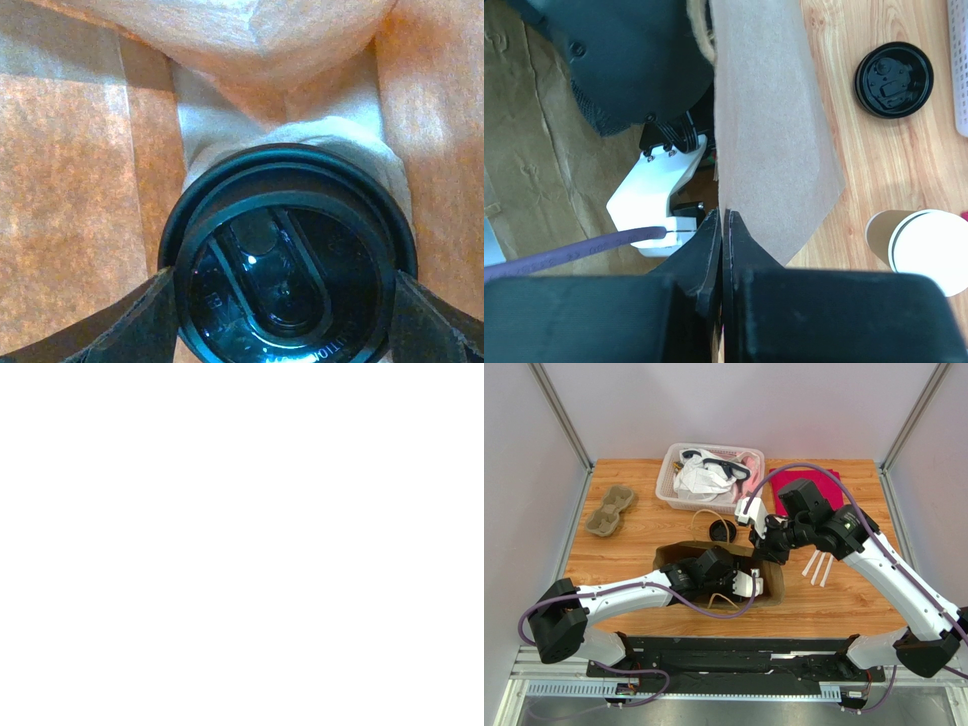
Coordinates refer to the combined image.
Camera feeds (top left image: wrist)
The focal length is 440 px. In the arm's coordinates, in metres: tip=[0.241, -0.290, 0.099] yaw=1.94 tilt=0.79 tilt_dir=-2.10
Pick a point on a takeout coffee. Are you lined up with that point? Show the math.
Takeout coffee: pixel (288, 286)
Spot straight below the gripper: (287, 284)
Error right in the image ≈ 0.003 m
Error up in the image ≈ 0.002 m
Image right, in the arm's axes = (cos(yaw), sin(yaw)) = (cos(1.94), sin(1.94)) = (-0.361, 0.933)
Image up, in the arm's axes = (-sin(yaw), cos(yaw)) = (-0.933, -0.361)
Move = error right × image right + error up × image up = 0.003 × (-0.361, 0.933) + 0.002 × (-0.933, -0.361) = (-0.003, 0.002) m
Goal = tip + move = (0.241, -0.290) + (-0.003, 0.002) = (0.238, -0.288) m
Length of the move = √((-0.003)² + 0.002²) = 0.004 m
Lined up (within 0.02 m)? 0.004 < 0.02, so yes
